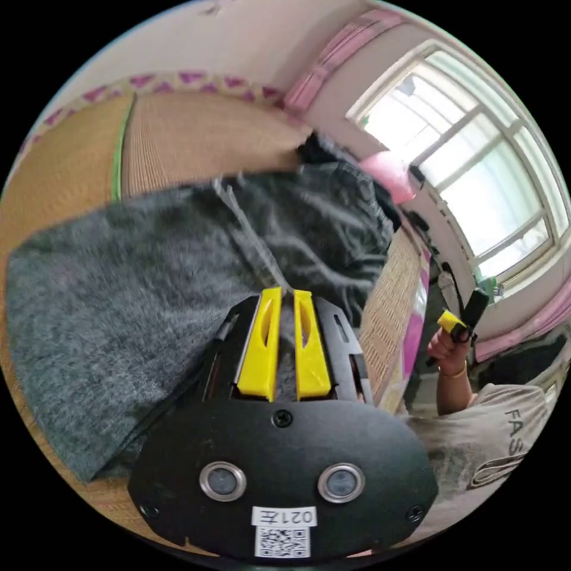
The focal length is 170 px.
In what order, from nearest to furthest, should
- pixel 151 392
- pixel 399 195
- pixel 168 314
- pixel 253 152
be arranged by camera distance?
pixel 151 392 < pixel 168 314 < pixel 253 152 < pixel 399 195

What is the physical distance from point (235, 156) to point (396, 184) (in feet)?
3.339

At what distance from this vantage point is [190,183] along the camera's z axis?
0.235 metres

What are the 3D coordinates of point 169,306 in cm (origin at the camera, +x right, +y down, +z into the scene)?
(-13.1, 1.7, 16.0)

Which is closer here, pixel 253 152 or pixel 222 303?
pixel 222 303

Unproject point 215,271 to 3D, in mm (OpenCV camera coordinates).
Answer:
(-90, -23, 197)

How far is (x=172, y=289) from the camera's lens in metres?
0.165

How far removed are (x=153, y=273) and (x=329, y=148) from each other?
61.5 cm

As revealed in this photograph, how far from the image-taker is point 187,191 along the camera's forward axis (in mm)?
219

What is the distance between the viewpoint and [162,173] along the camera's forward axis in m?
0.216

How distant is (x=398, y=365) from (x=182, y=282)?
438mm

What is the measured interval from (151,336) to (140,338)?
1.3cm

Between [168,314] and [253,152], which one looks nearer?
[168,314]

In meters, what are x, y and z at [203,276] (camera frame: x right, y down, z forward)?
(-0.102, -0.016, 0.190)

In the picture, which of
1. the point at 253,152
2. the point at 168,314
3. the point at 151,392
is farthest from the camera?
the point at 253,152

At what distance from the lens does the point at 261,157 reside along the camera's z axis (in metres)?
0.402

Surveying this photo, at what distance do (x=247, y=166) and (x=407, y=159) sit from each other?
1805mm

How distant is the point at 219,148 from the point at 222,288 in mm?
417

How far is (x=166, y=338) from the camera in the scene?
5.63 inches

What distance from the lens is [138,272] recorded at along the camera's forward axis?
151 millimetres

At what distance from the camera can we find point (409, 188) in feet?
2.821

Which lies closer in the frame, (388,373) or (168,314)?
(168,314)

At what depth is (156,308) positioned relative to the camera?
151mm
